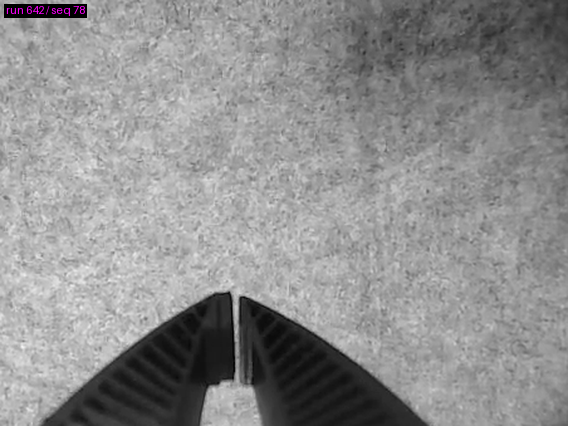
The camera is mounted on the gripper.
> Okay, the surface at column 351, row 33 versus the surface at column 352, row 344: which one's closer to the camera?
The surface at column 351, row 33 and the surface at column 352, row 344 differ in depth, and the closer of them is the surface at column 351, row 33.
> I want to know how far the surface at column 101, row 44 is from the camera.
In camera coordinates, the surface at column 101, row 44 has a depth of 206 millimetres.
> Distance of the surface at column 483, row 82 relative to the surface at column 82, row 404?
The vector from the surface at column 82, row 404 to the surface at column 483, row 82 has a length of 162 millimetres.
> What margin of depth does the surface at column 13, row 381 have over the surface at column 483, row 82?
Subtracting the depth of the surface at column 483, row 82 from that of the surface at column 13, row 381 gives 53 millimetres.
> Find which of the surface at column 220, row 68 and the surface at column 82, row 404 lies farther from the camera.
Out of the surface at column 220, row 68 and the surface at column 82, row 404, the one further from the camera is the surface at column 220, row 68.
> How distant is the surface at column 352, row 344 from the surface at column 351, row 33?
A straight line from the surface at column 351, row 33 to the surface at column 352, row 344 would be 118 millimetres long.
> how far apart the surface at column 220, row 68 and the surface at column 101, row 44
The surface at column 220, row 68 and the surface at column 101, row 44 sit about 45 millimetres from each other.
